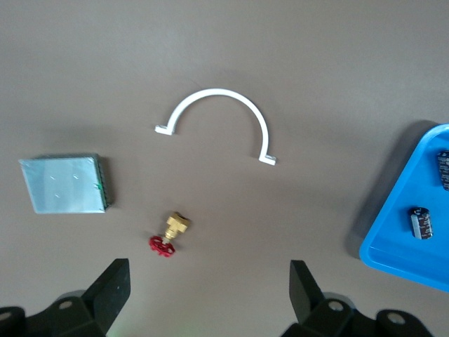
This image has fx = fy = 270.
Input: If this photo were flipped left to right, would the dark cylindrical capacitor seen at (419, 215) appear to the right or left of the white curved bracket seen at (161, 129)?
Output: left
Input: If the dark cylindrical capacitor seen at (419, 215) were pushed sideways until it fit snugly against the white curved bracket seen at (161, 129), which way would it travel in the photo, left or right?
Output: left
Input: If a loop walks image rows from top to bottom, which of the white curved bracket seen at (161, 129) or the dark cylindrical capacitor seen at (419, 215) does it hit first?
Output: the white curved bracket
